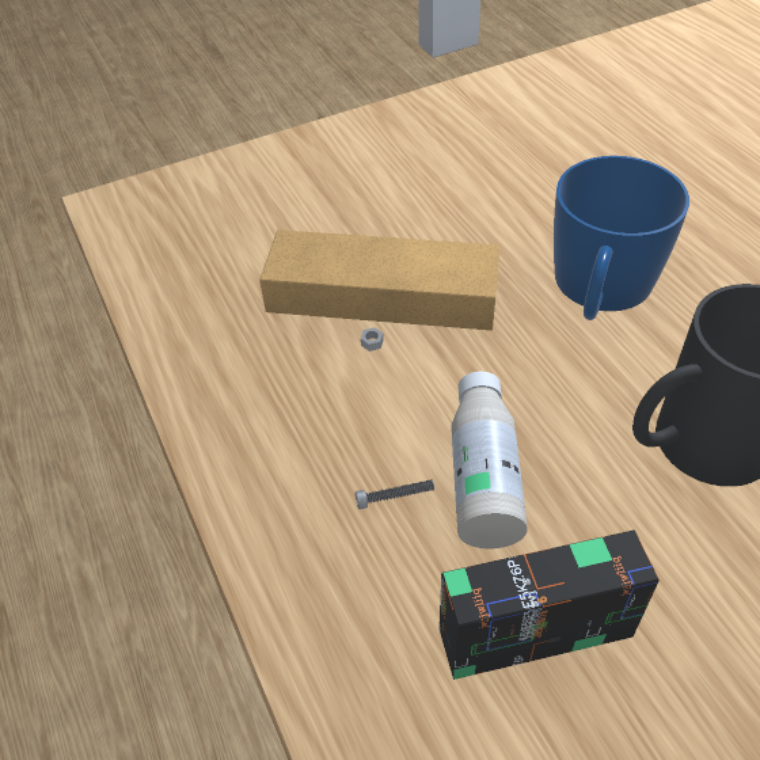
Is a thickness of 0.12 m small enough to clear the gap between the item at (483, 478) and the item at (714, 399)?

no

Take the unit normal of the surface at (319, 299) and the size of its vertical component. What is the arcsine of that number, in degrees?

approximately 0°

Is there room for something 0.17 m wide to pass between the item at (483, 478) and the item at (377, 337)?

no

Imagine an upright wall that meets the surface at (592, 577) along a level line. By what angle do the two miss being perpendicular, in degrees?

approximately 0°

